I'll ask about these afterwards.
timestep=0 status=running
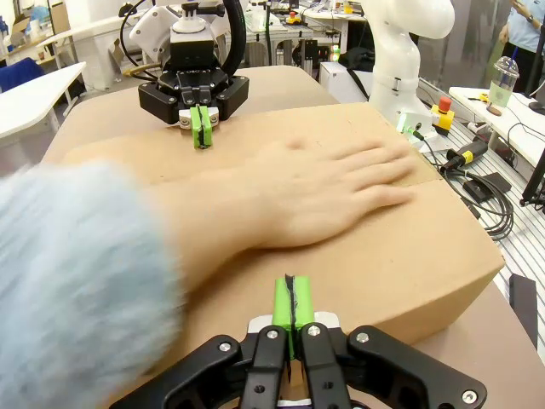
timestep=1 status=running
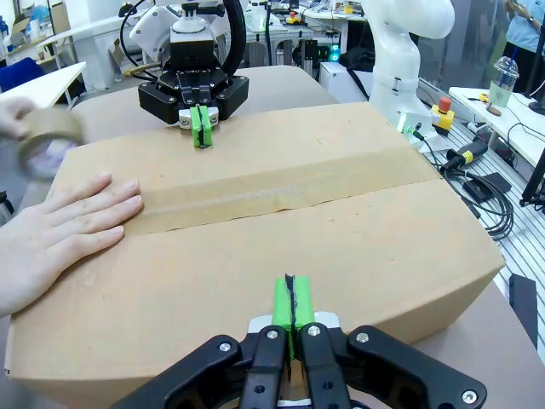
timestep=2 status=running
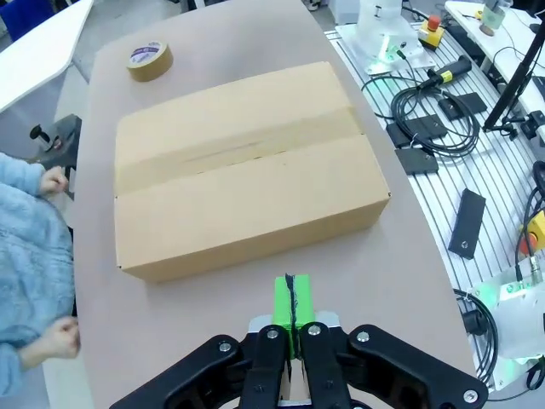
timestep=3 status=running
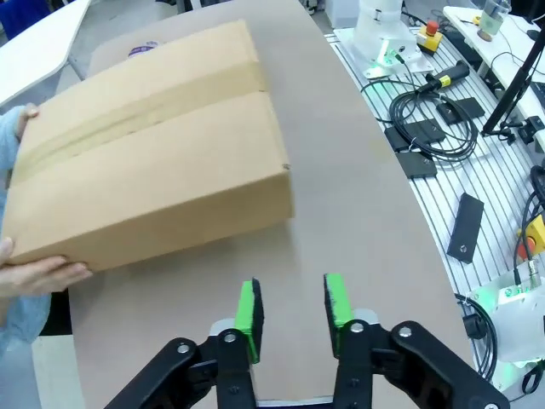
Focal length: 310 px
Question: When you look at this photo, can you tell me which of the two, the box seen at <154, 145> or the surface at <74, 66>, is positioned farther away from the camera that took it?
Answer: The surface at <74, 66>

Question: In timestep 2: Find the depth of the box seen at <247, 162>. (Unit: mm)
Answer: About 397 mm

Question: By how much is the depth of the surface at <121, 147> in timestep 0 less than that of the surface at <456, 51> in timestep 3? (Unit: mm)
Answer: 501 mm

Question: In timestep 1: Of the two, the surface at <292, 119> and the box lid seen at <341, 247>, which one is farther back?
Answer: The surface at <292, 119>

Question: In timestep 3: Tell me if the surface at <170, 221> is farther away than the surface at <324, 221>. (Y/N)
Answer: N

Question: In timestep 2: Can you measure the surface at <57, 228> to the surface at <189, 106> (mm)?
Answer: About 408 mm

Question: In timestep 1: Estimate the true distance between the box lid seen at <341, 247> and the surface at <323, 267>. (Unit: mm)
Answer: About 21 mm

